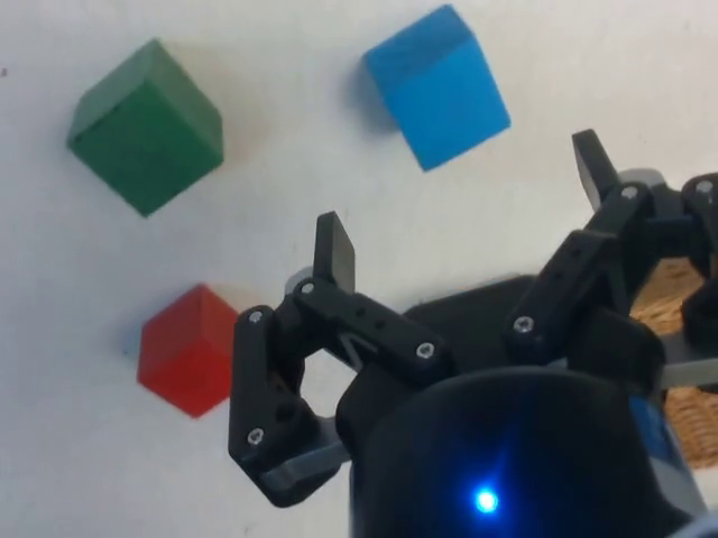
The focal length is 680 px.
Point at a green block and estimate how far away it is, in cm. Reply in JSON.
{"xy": [147, 124], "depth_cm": 30.0}
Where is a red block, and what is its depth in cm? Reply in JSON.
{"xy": [187, 350], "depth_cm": 38.3}
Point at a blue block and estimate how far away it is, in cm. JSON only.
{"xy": [439, 84], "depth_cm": 31.4}
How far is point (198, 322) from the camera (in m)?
0.391
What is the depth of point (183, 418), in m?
0.489
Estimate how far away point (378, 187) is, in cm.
39.9
